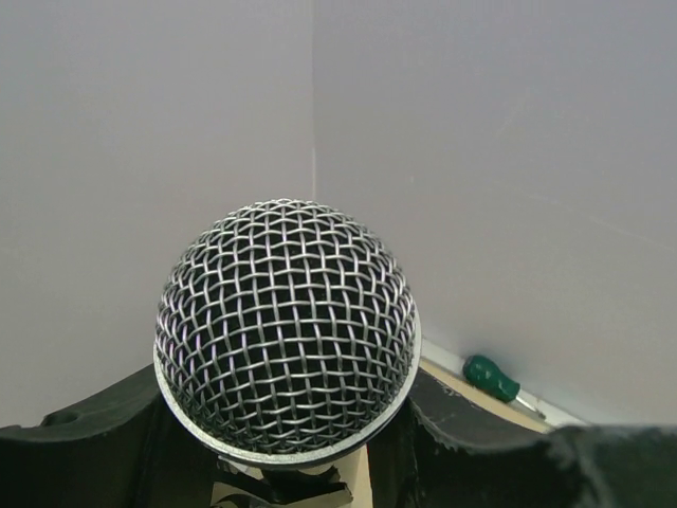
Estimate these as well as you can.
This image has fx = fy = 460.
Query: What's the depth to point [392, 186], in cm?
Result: It's about 41.4 cm away.
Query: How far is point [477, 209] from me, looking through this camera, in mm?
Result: Roughly 380 mm.
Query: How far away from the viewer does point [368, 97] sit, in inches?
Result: 14.2 in.
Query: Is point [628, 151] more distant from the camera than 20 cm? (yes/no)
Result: Yes.
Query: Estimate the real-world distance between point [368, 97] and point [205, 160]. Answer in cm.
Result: Looks like 13.9 cm.
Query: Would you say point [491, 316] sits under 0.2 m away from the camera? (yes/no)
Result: No.
